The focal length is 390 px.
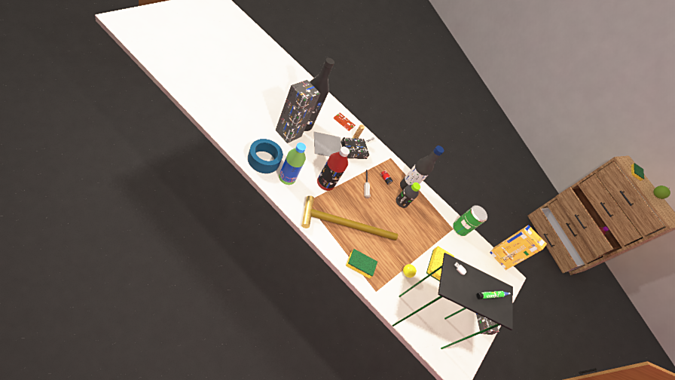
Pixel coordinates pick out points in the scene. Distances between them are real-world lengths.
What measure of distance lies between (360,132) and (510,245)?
2.229 ft

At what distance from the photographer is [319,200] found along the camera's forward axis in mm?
1318

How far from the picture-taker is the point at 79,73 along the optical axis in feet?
7.535

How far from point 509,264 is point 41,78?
2565mm

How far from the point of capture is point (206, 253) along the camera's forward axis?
197.8cm

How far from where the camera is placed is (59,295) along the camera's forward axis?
165.5 cm

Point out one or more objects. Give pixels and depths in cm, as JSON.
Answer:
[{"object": "tile", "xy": [326, 144], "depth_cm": 147.1}, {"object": "can", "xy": [470, 220], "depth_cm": 138.9}, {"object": "box", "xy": [517, 247], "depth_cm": 137.4}]

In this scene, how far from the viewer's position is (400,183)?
149.4 centimetres

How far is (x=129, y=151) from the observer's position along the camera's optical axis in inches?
84.10

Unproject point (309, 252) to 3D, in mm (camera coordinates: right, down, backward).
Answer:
(-158, 348, -2193)

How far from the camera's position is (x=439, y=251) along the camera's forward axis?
1342 millimetres

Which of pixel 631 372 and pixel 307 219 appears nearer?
pixel 307 219

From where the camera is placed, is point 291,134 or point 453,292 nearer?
point 453,292

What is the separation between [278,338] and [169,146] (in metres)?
1.229

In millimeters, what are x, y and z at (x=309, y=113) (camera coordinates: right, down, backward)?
(-97, -261, -1339)

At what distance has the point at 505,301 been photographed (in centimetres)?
99.7

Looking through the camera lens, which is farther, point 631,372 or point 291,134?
point 631,372

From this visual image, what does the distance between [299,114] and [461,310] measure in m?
0.794
